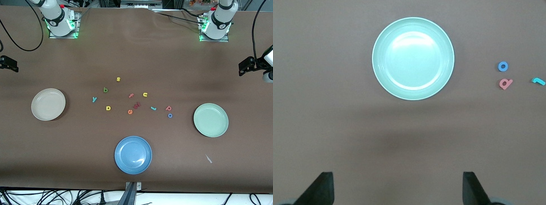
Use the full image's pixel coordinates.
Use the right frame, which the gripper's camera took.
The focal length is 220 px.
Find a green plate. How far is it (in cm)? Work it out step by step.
Position in the image: (413, 58)
Opposite edges: (371, 58), (454, 58)
Span in pixels = 454 - 371 = 83 px
True span: about 20.0 cm
Depth = focal length * true span / span in pixels = 220 * 20.0 / 83 = 53.0 cm
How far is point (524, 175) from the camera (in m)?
0.604
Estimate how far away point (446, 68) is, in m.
0.540
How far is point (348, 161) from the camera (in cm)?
59.0
